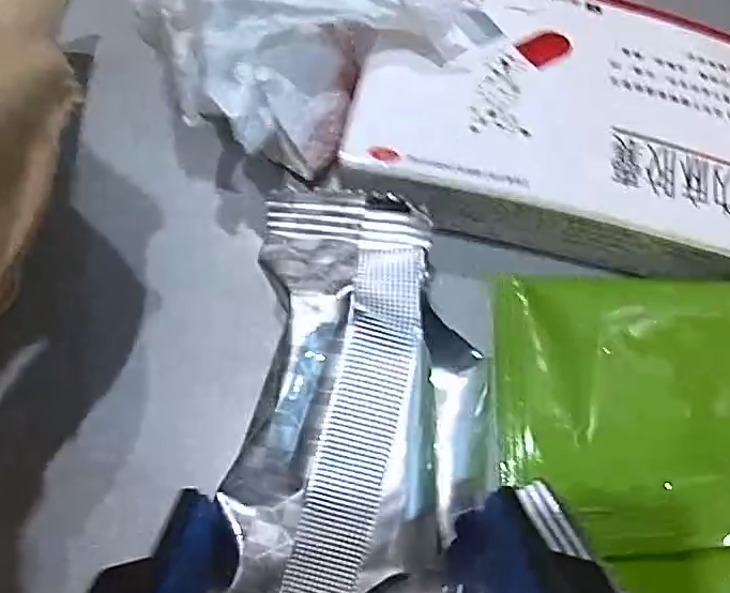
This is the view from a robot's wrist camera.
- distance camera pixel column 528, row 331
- 13.1 cm
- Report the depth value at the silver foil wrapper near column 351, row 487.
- 10.7 cm
